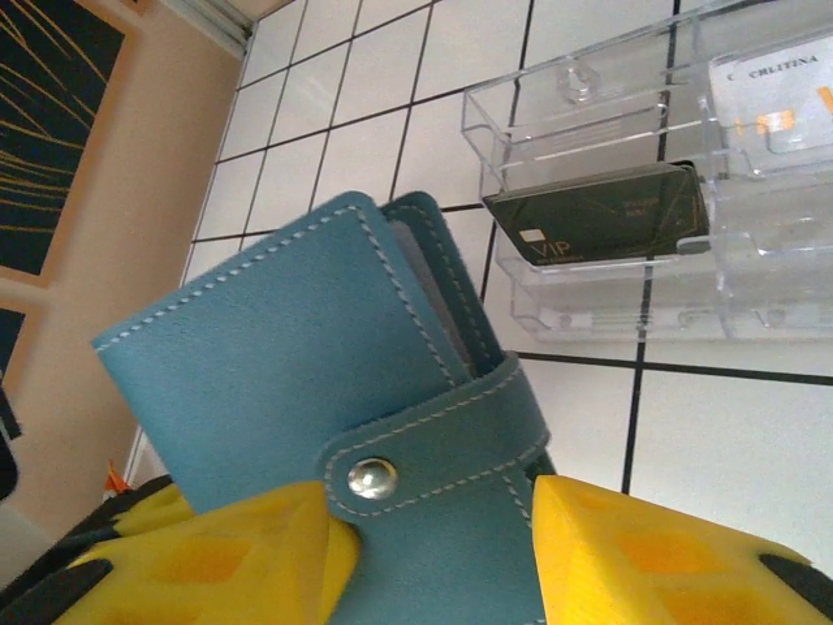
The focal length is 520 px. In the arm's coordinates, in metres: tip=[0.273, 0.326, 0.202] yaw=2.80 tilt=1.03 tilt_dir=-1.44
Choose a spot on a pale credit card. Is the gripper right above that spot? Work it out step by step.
Pale credit card: pixel (780, 111)
Spot straight below the gripper: (467, 510)
Error right in the image: about 0.077 m
Error up in the image: about 0.132 m
Image right, in the arm's axes = (cos(yaw), sin(yaw)) = (cos(2.80), sin(2.80)) = (-0.942, 0.335)
Image up, in the arm's axes = (-sin(yaw), cos(yaw)) = (-0.335, -0.942)
Move = error right * image right + error up * image up = 0.077 * (-0.942, 0.335) + 0.132 * (-0.335, -0.942) = (-0.117, -0.099) m
New position = tip + move = (0.273, 0.326) + (-0.117, -0.099) = (0.156, 0.227) m
Length of the move = sqrt((-0.117)^2 + (-0.099)^2) = 0.153 m
Lined up (within 0.02 m)? 0.153 >= 0.02, so no
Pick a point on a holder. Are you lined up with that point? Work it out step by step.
Holder: pixel (301, 378)
Spot straight below the gripper: (467, 510)
Error right in the image: about -0.019 m
Error up in the image: about 0.025 m
Image right, in the arm's axes = (cos(yaw), sin(yaw)) = (cos(2.80), sin(2.80)) = (-0.942, 0.335)
Image up, in the arm's axes = (-sin(yaw), cos(yaw)) = (-0.335, -0.942)
Move = error right * image right + error up * image up = -0.019 * (-0.942, 0.335) + 0.025 * (-0.335, -0.942) = (0.010, -0.030) m
New position = tip + move = (0.273, 0.326) + (0.010, -0.030) = (0.283, 0.296) m
Length of the move = sqrt(0.010^2 + (-0.030)^2) = 0.032 m
Lined up (within 0.02 m)? 0.032 >= 0.02, so no
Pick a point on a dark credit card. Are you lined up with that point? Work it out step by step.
Dark credit card: pixel (598, 215)
Spot straight below the gripper: (467, 510)
Error right in the image: about 0.006 m
Error up in the image: about 0.127 m
Image right, in the arm's axes = (cos(yaw), sin(yaw)) = (cos(2.80), sin(2.80)) = (-0.942, 0.335)
Image up, in the arm's axes = (-sin(yaw), cos(yaw)) = (-0.335, -0.942)
Move = error right * image right + error up * image up = 0.006 * (-0.942, 0.335) + 0.127 * (-0.335, -0.942) = (-0.048, -0.118) m
New position = tip + move = (0.273, 0.326) + (-0.048, -0.118) = (0.225, 0.208) m
Length of the move = sqrt((-0.048)^2 + (-0.118)^2) = 0.127 m
Lined up (within 0.02 m)? 0.127 >= 0.02, so no
